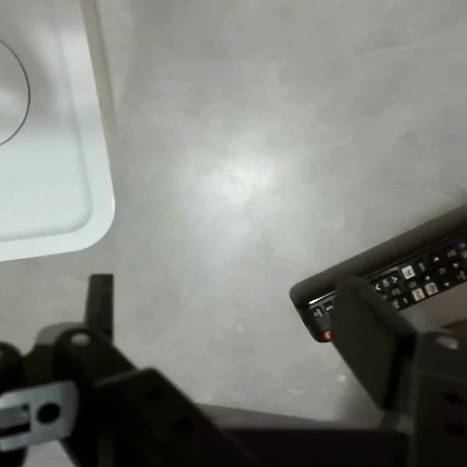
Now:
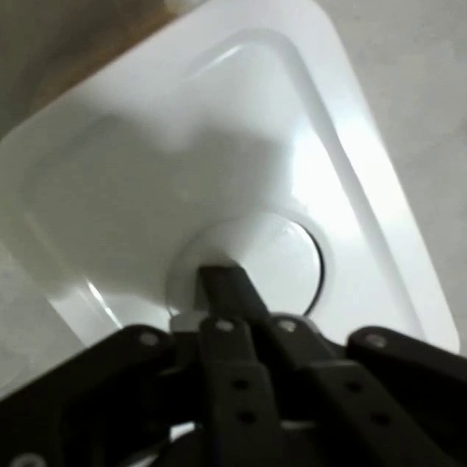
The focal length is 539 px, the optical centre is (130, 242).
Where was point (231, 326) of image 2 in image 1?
on the gripper
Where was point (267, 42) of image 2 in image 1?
out of view
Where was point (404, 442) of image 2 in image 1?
on the gripper
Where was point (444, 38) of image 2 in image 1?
[273, 60]
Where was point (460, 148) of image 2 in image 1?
[263, 157]
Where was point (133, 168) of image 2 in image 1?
out of view
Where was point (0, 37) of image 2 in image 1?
out of view
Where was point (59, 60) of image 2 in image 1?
out of view
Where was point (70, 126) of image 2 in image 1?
out of view
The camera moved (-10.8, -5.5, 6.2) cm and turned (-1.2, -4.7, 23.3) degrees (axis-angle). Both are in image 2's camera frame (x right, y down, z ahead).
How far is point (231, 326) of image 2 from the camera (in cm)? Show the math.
In image 1: it moves with the camera, so can't triangulate
Depth by eye ≈ 12.6 cm
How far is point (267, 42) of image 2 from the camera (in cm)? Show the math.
In image 1: out of view, so can't triangulate
Depth by eye ≈ 13.9 cm
